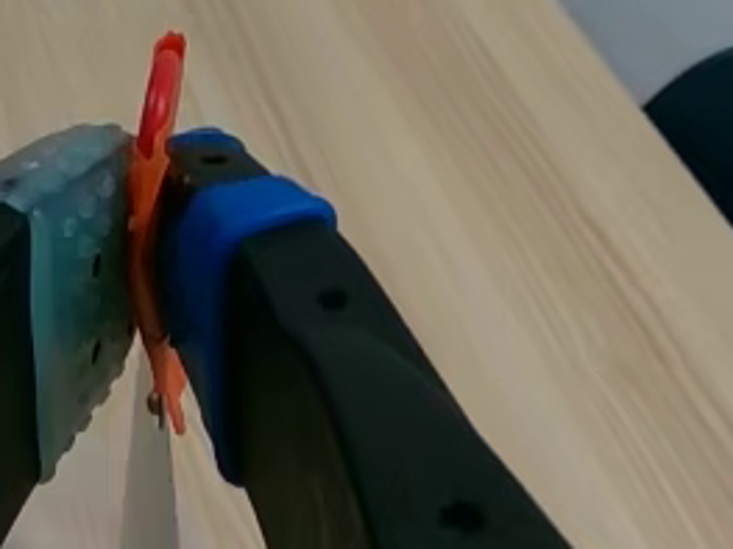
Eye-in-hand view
what is distance of the surface at [597, 221] to the camera
[centimeters] Digits only.
Answer:
57.5
Is the surface at [207, 196] located more distant from the camera compared to the surface at [656, 246]?
Answer:
no
What distance is the surface at [483, 210] from the camera at, in centimeters? Digits only.
Answer:
55.9
what depth is the surface at [720, 107] at
[centimeters] Digits only.
Answer:
62.0
How far is the surface at [90, 59] from me, looking through this camera, in centimeters? Digits only.
Answer:
55.0
Give me the depth of the surface at [402, 6]. [centimeters] Digits only.
Answer:
63.6
